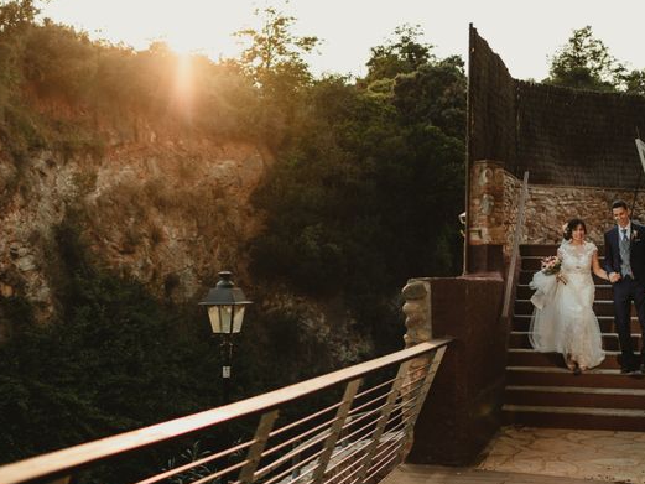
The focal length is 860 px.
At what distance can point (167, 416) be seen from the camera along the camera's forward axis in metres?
19.5

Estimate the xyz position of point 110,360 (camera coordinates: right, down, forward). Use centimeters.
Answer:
(-462, 259, 1891)

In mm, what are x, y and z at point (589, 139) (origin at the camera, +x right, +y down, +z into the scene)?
(5587, -2147, 17856)

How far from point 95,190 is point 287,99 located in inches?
376

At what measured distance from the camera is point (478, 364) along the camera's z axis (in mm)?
7419

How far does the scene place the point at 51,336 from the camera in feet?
60.3

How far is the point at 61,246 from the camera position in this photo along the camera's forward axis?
2025 cm

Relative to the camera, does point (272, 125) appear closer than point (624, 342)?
No

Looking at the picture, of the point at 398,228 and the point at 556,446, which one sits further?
the point at 398,228

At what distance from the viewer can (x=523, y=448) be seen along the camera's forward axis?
25.0ft

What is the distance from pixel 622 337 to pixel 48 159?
15.3m

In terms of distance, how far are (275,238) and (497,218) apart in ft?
46.9

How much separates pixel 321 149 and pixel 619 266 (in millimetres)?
19569

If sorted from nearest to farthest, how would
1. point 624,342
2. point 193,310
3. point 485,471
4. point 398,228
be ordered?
point 485,471
point 624,342
point 193,310
point 398,228

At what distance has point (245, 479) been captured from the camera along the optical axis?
3293mm

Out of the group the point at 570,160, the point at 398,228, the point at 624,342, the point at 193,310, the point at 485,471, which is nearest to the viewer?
the point at 485,471

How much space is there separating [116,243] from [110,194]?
1.30 m

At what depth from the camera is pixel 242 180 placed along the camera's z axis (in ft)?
86.5

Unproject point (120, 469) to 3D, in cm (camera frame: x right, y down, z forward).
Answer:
(-395, 446, 1702)

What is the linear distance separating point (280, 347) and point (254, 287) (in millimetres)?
1964

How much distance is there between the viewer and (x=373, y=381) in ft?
85.5

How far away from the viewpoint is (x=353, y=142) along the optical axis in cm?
2936

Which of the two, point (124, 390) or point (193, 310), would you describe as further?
point (193, 310)
